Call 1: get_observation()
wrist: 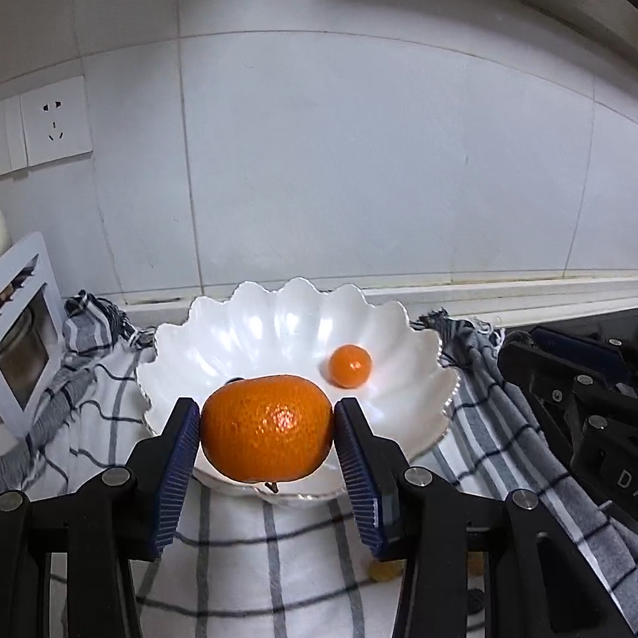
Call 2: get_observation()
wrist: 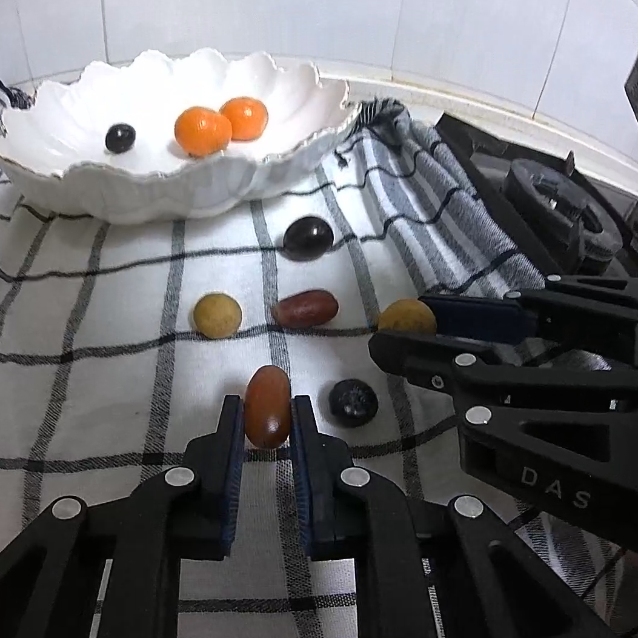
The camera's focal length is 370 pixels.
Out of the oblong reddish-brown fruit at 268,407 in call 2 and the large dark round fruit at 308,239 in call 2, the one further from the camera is the large dark round fruit.
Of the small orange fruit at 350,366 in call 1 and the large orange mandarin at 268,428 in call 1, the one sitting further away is the small orange fruit.
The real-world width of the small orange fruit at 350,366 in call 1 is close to 4.6 cm.
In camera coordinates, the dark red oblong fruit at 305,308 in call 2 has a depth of 18.2 cm.
